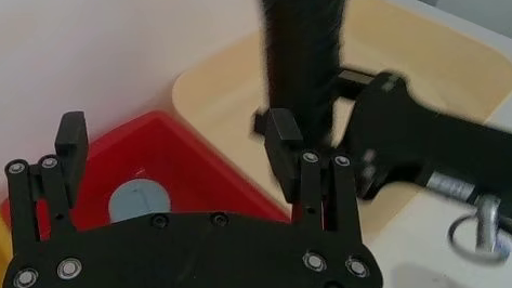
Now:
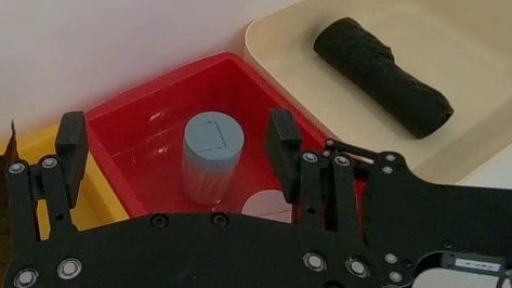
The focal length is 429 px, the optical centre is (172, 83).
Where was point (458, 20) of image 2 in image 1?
[383, 46]
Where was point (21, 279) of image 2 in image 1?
on the gripper
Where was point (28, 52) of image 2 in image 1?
out of view
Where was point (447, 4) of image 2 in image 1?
[371, 32]
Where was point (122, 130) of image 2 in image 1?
hidden
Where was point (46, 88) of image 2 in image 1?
out of view
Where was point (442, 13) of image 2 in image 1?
[367, 41]
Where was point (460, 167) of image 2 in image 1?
[393, 200]
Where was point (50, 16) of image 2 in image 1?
out of view
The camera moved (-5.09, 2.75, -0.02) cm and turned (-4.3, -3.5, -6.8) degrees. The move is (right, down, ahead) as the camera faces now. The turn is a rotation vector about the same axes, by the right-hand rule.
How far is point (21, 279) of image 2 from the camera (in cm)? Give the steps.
Same point in image 1: it moves with the camera, so can't triangulate
Depth ≈ 9.7 cm
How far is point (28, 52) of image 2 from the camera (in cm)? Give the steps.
Same point in image 1: out of view, so can't triangulate
Depth ≈ 34.2 cm
